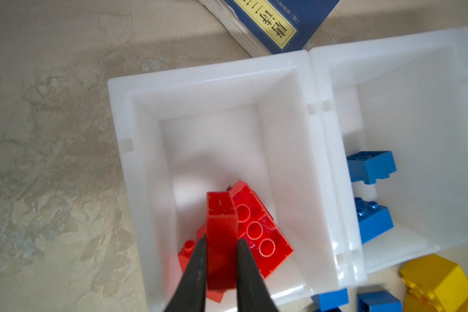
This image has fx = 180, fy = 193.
**With y pointing up, when moving the mouse from the blue brick located at [372, 165] to the red lego located at [223, 214], is the vertical offset negative or positive?**
Negative.

**If I tell someone standing where the camera is to look right of the red lego located at [223, 214] to find the blue brick located at [372, 165], is that correct advice?**
Yes.

**Putting the red lego located at [223, 214] and the blue brick located at [372, 165] in a lunchbox without changing their sideways order in the image, on which side does the blue brick located at [372, 165] end up: left or right?**
Right.

**In a camera coordinate system whose z axis points into the scene, would the blue brick located at [372, 165] sit at a higher z than the red lego located at [223, 214]?**
Yes.

